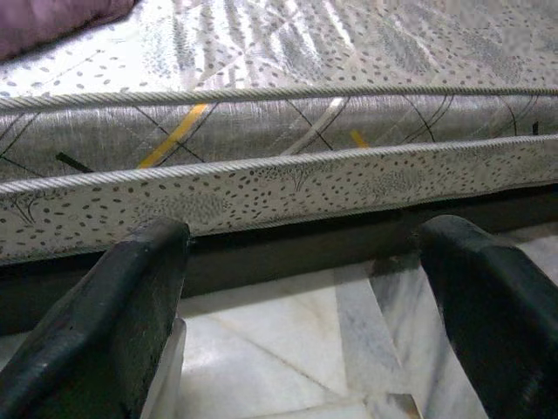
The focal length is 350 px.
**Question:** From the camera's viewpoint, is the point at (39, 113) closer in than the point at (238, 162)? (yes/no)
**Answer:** yes

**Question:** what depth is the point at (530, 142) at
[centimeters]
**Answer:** 51.4

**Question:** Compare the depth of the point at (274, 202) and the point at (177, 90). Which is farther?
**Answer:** point at (274, 202)

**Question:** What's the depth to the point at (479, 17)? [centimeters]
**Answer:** 56.0

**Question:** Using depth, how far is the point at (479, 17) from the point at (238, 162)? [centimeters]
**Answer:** 47.9

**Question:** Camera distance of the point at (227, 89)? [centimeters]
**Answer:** 33.6

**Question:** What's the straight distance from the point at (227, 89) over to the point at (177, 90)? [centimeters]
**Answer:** 4.7

